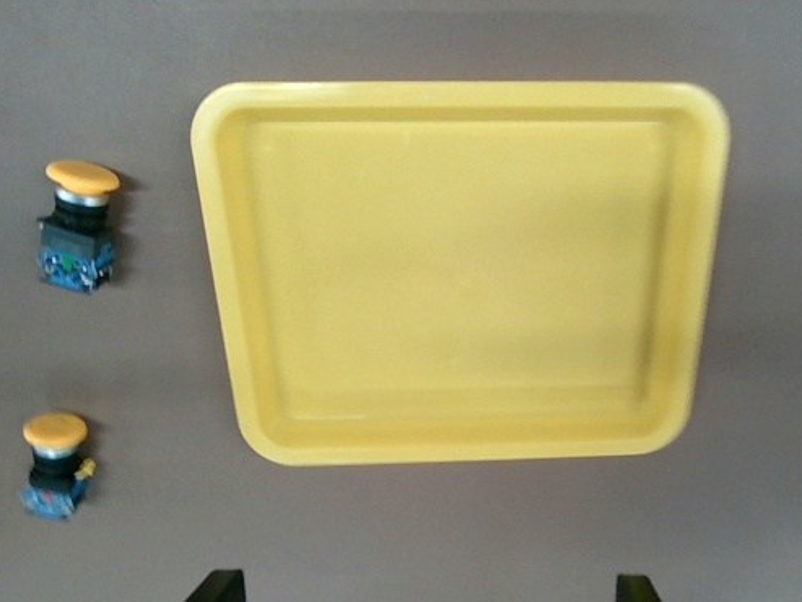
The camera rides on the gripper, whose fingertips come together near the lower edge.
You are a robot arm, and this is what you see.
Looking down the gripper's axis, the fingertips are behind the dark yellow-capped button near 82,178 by 23.8 cm.
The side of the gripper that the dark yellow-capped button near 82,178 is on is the left.
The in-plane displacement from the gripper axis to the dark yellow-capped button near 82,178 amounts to 23.0 cm left and 14.4 cm up.
